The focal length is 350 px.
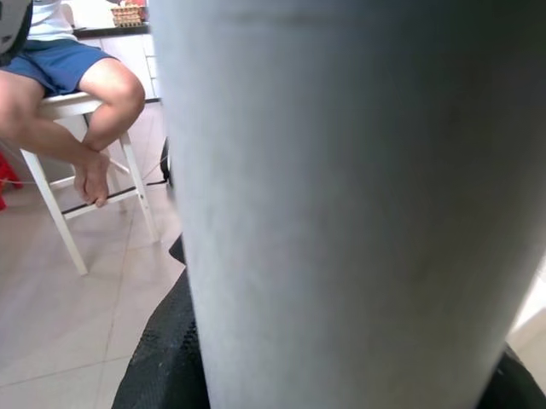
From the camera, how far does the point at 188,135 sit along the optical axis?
1.94 inches

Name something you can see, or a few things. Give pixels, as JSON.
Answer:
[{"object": "white chair", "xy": [49, 198]}]

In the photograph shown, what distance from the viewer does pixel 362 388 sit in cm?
5.8

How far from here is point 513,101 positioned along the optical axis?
0.041m

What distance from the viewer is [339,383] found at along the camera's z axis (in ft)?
0.188

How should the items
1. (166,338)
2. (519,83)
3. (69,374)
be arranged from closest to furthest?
(519,83)
(166,338)
(69,374)

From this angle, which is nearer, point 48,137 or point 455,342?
point 455,342

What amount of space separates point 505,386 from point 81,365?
3.632 feet

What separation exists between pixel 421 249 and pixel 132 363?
2.01 inches

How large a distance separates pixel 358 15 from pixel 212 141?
0.077 feet

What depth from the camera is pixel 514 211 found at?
0.155 ft

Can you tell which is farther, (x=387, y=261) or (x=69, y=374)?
(x=69, y=374)

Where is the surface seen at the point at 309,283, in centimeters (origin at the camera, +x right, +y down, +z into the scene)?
(0.5, 1.2, 5.1)

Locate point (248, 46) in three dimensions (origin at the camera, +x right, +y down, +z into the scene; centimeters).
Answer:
(-0.3, -1.9, 4.1)

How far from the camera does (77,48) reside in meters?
1.037

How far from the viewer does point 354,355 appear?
0.055 meters

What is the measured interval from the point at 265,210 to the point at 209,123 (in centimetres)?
1.4

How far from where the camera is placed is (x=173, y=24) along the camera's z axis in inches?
1.71
